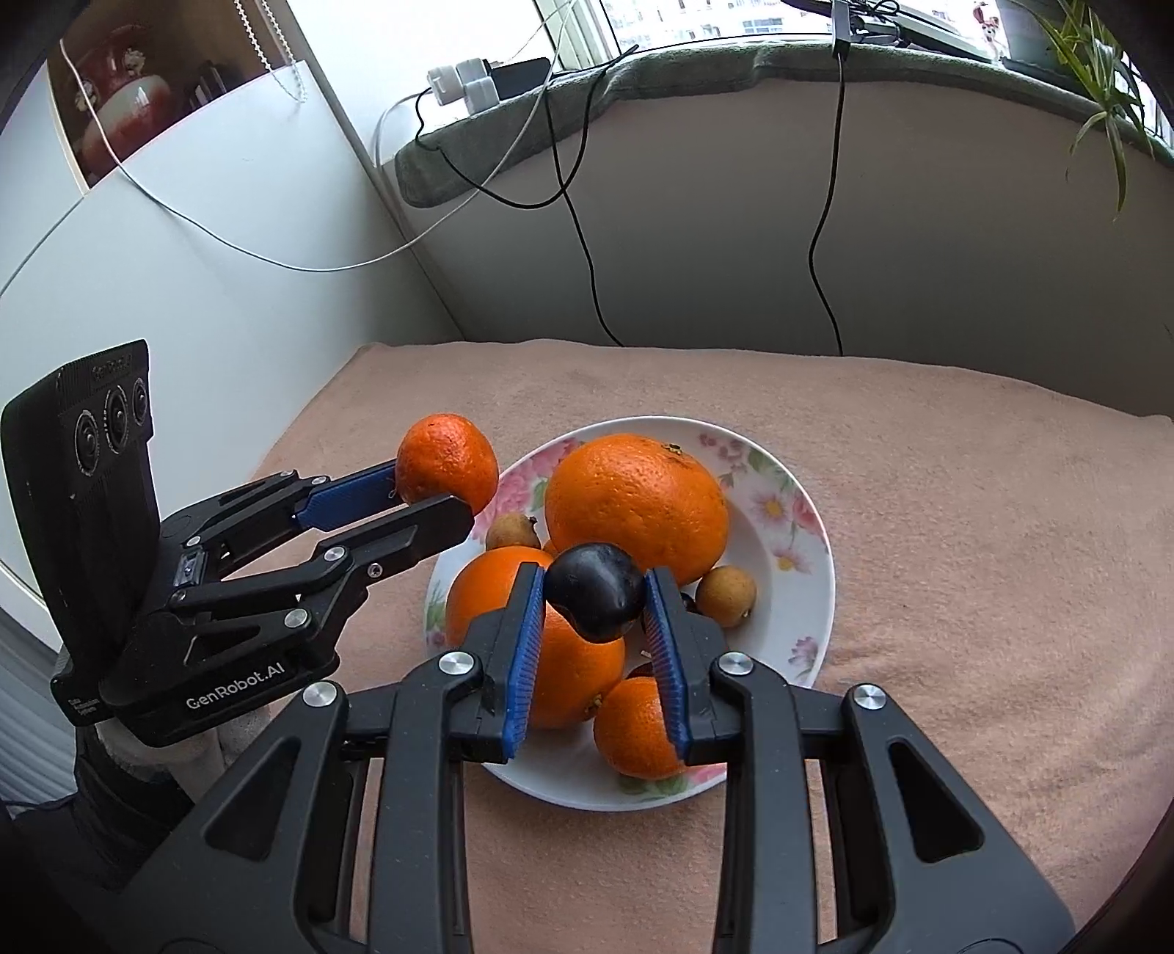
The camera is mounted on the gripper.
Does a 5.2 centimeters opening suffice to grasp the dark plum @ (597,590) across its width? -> yes
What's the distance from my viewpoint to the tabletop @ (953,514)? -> around 16.3 centimeters
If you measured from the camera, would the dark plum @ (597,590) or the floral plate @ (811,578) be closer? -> the dark plum
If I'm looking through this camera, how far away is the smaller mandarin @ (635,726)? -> around 11.7 centimeters
